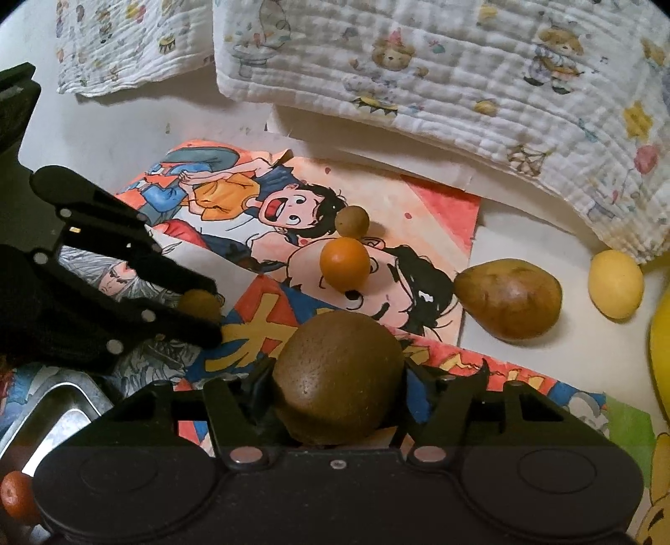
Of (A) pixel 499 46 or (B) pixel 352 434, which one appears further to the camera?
(A) pixel 499 46

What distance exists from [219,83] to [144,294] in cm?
17.9

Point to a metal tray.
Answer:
(55, 411)

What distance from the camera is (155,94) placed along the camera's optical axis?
0.315 m

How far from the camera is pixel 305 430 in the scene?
0.375 feet

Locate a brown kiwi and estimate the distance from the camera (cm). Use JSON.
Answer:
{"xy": [336, 369], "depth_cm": 11.6}

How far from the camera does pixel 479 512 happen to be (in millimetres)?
37

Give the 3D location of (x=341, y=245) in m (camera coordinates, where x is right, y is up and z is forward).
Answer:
(0.001, 0.028, 0.198)

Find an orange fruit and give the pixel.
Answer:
[17,495]

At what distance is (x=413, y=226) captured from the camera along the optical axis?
0.262 metres

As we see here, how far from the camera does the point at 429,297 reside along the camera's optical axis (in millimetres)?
210

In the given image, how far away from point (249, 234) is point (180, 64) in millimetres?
210

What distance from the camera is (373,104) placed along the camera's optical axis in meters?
0.209

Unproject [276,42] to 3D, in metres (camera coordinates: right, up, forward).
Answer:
(-0.047, 0.181, 0.174)

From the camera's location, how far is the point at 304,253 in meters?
0.233

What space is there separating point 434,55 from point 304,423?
0.240m

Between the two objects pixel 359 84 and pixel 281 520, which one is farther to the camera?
pixel 359 84

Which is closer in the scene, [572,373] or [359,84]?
[572,373]

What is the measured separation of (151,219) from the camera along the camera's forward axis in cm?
24.9

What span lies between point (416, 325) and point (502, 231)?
0.484ft
